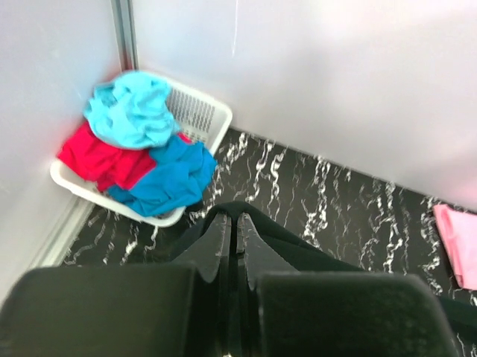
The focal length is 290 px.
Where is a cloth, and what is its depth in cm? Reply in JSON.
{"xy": [127, 111], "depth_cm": 55.3}
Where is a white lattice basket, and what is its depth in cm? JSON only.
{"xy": [204, 117], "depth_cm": 74.3}
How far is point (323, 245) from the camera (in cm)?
70.6
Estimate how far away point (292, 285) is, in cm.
3.3
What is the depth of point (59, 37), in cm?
44.7
